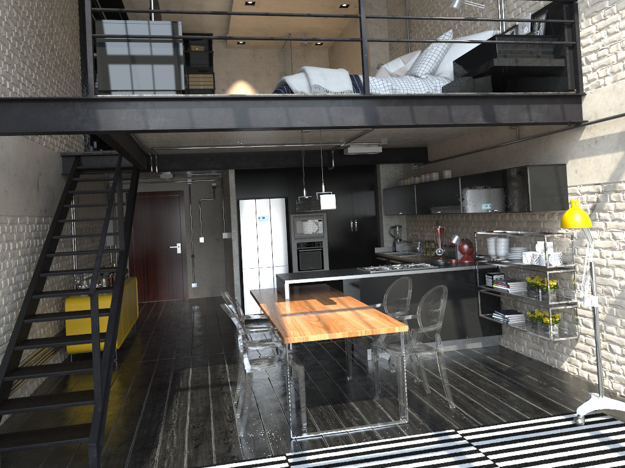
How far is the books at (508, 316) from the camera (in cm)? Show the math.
Edge pixels: (492, 316), (524, 317)
True size ~ 33.7 cm
Size in the image = sqrt((524 - 492)**2 + (317 - 316)**2) = 32 px
Focal length ~ 540 px
Depth = focal length * true size / size in the image = 540 * 33.7 / 32 = 568.7 cm
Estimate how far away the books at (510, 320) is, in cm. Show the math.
Edge pixels: (494, 319), (525, 319)
True size ~ 32.1 cm
Size in the image = 525 - 494 = 31 px
Depth = focal length * true size / size in the image = 540 * 32.1 / 31 = 559.2 cm
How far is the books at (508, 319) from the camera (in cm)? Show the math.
Edge pixels: (492, 317), (525, 318)
True size ~ 34.1 cm
Size in the image = sqrt((525 - 492)**2 + (318 - 317)**2) = 33 px
Depth = focal length * true size / size in the image = 540 * 34.1 / 33 = 558.0 cm
